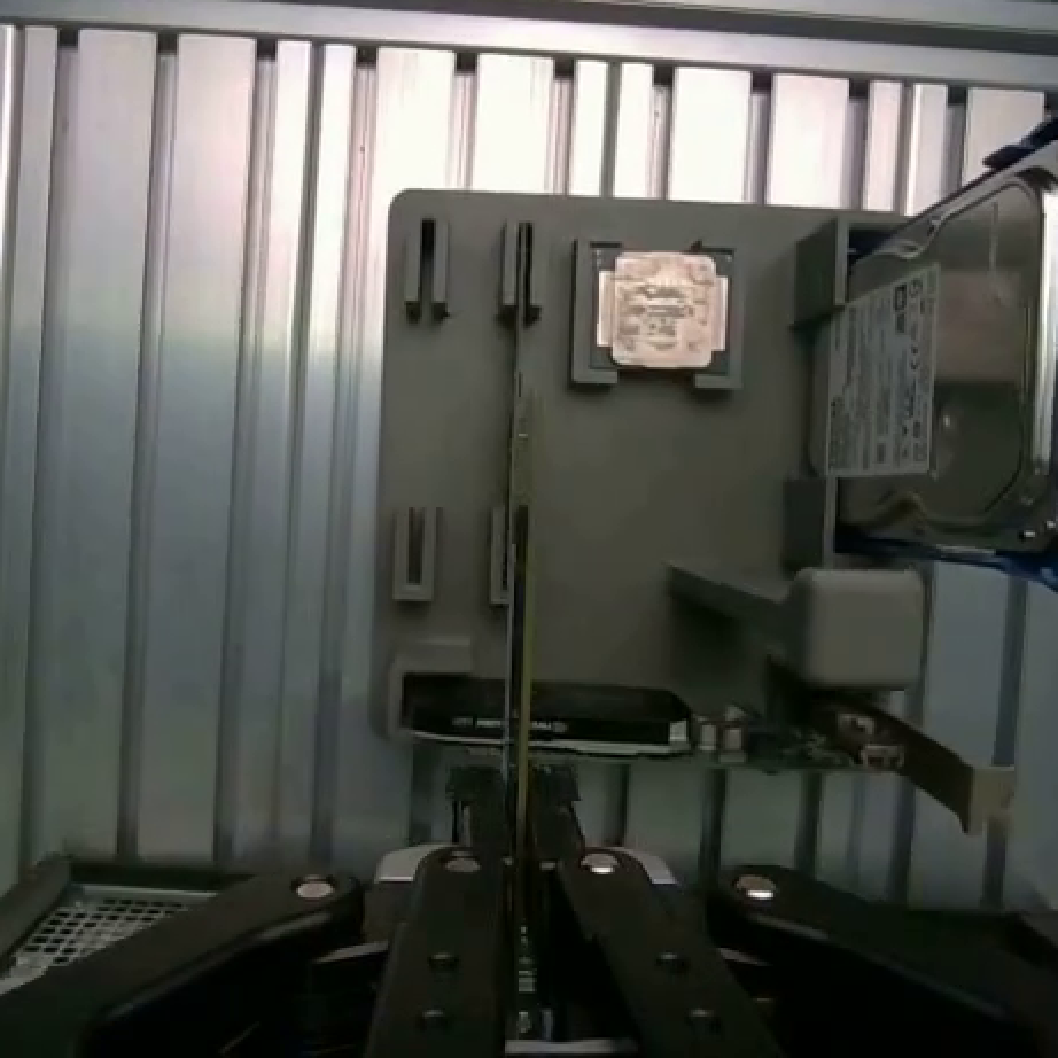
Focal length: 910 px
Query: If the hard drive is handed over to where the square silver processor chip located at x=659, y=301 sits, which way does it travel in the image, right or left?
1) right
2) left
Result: 2)
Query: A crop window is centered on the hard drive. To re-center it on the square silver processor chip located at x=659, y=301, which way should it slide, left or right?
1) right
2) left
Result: 2)
